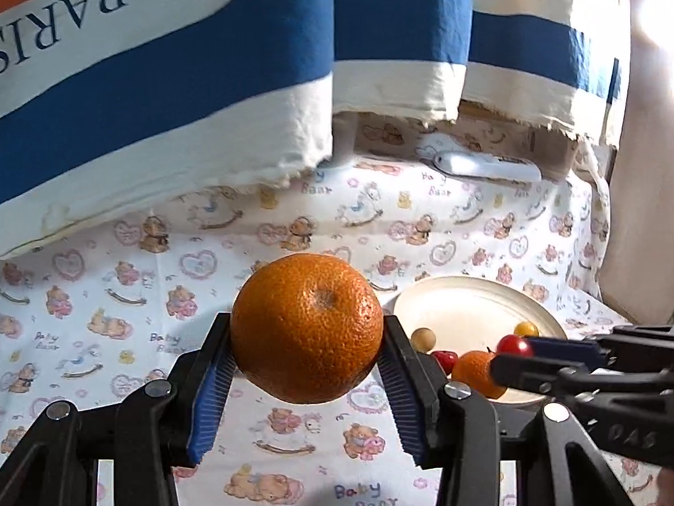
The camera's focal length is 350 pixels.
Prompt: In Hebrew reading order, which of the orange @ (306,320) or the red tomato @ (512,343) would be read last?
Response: the orange

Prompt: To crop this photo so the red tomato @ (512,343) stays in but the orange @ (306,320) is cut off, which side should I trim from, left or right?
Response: left

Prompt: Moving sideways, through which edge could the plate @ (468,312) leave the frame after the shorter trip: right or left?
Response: right

